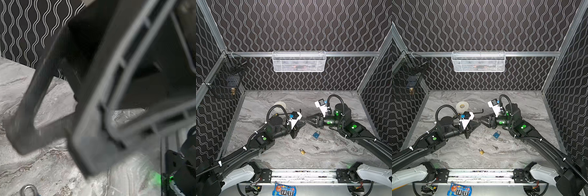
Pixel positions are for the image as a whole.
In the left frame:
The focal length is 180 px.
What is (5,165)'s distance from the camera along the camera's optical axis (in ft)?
1.161

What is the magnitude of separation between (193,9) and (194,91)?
0.098ft

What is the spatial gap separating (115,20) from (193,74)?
41 millimetres

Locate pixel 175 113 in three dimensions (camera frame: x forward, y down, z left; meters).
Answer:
(0.080, 0.006, -0.027)

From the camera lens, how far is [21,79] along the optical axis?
625 mm

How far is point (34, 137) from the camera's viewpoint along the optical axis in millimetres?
89

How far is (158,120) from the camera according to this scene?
7.5 cm

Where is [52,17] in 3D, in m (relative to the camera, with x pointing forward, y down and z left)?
(0.649, -0.273, 0.167)

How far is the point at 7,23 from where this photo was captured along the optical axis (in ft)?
2.309

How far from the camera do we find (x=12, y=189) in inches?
12.73

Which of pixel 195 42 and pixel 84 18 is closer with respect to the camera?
pixel 195 42

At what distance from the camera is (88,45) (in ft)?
0.398

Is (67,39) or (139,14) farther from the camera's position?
(67,39)

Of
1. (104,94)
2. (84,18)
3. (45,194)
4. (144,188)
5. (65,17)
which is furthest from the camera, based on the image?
(65,17)

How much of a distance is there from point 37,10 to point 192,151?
0.608m

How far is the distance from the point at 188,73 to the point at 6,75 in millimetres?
652

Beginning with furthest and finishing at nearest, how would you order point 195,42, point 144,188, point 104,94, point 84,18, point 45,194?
point 144,188
point 45,194
point 84,18
point 195,42
point 104,94

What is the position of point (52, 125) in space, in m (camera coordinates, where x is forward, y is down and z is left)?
(0.100, 0.015, 0.026)

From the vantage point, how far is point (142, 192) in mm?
430

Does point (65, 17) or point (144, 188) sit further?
point (65, 17)

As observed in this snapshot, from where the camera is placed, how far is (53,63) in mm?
106

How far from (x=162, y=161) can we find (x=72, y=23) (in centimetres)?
48.1

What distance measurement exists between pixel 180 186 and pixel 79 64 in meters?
0.407
